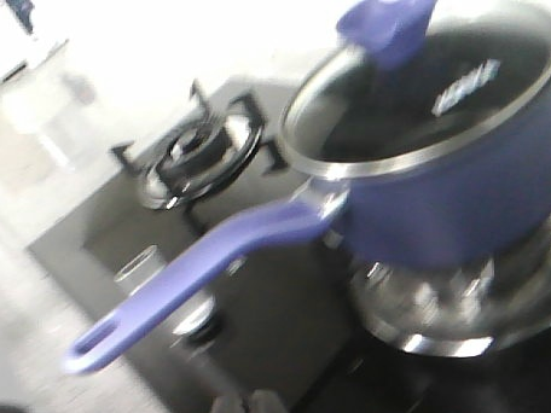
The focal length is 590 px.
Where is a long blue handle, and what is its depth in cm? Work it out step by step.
Pixel: (295, 220)
Edges: (68, 352), (311, 204)
Span in pixels = √((311 − 68)² + (352 − 204)²) = 285 px
Physical span ≈ 16.3 cm
Distance from the camera = focal length × physical span ÷ span in pixels = 590 × 16.3 ÷ 285 = 33.7 cm
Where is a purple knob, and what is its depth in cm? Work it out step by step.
Pixel: (387, 27)
Edges: (341, 35), (424, 35)
Span in pixels = 424 − 341 = 83 px
Physical span ≈ 4.6 cm
Distance from the camera = focal length × physical span ÷ span in pixels = 590 × 4.6 ÷ 83 = 32.7 cm
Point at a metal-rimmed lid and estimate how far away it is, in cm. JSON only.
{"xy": [363, 120], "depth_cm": 34.8}
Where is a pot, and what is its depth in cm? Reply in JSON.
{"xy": [427, 133], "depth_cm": 31.2}
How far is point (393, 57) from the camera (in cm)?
33.9
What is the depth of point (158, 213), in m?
0.72
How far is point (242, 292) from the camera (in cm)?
54.0
